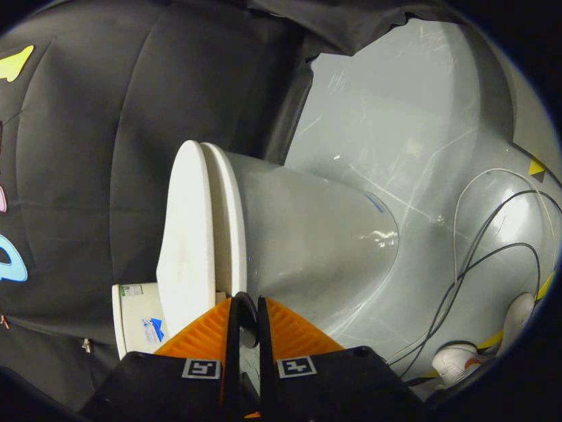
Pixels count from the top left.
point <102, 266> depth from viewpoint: 608 mm
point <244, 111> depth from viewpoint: 638 mm
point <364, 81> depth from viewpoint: 455 mm
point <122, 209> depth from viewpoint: 577 mm
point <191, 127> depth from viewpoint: 578 mm
